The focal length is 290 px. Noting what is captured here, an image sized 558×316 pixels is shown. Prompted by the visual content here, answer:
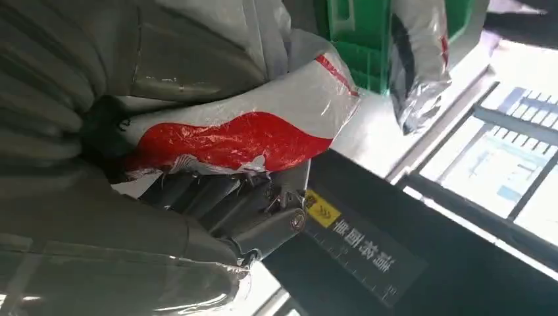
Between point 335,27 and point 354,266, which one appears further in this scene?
point 335,27

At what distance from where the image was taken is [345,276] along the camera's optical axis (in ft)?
0.786

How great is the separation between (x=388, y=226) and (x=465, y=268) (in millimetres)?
64

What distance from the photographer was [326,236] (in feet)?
0.871

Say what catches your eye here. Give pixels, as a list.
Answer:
- parcel [250, 135]

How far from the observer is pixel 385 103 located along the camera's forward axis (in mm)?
705

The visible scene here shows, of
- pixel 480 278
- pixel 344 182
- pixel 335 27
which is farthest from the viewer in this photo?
pixel 335 27

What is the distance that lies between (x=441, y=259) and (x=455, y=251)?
13mm

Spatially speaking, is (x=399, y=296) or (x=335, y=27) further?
(x=335, y=27)

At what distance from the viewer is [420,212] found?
25.5 cm

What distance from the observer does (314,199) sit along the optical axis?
0.294m

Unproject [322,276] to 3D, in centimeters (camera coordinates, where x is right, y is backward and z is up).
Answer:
(3.7, -24.5, -10.1)

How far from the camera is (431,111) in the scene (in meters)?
0.392

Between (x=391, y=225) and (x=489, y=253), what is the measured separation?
0.242 feet

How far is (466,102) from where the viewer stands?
303.0 cm

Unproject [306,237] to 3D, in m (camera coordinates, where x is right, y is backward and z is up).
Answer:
(0.026, -0.272, -0.074)

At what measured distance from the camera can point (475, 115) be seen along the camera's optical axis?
9.930ft

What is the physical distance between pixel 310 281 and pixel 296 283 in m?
0.013
